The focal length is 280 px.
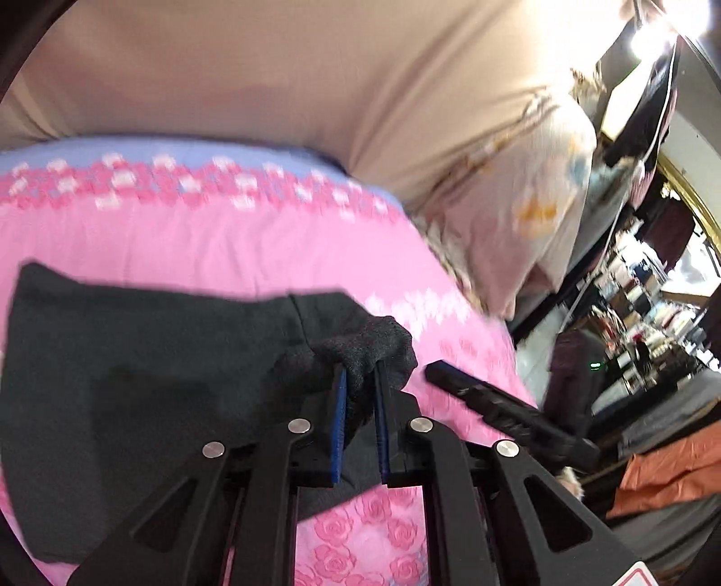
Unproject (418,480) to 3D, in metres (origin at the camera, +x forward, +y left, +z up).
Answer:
(0.064, -0.015, -0.049)

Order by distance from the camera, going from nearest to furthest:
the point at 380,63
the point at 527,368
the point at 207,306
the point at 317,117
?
1. the point at 207,306
2. the point at 380,63
3. the point at 317,117
4. the point at 527,368

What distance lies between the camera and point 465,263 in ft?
2.08

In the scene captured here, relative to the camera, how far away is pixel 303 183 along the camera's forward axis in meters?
0.45

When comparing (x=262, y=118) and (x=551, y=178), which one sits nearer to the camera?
(x=262, y=118)

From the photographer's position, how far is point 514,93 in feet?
1.46

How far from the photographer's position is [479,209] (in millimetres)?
568

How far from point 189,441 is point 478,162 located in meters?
0.71

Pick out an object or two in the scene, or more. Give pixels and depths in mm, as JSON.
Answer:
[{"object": "pink rose-print bedspread", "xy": [225, 244], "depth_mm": 277}]

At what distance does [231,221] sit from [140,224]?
0.378ft

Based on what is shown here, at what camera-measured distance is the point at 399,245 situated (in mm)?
506

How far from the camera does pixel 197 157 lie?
1.108ft

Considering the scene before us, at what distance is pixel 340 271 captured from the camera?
35.8 centimetres

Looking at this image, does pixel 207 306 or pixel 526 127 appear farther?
pixel 526 127

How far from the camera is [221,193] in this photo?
32.4 centimetres

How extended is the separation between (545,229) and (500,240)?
109mm

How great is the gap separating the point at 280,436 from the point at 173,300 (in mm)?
159

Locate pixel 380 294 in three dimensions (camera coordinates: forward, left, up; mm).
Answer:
(374, -24, 10)
